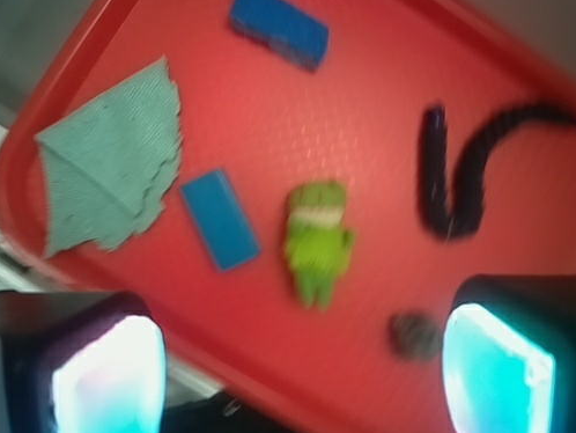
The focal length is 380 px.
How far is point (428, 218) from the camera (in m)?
0.290
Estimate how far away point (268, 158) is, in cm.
28.7
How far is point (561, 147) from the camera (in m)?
0.307
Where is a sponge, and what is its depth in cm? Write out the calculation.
Position in the image: (278, 23)
Edges: (234, 1), (326, 52)
Apparent span = √((326 − 234)² + (52 − 1)²) = 105 px
True span ≈ 7.8 cm
Distance = focal length × true span / apparent span = 380 × 7.8 / 105 = 28.2 cm
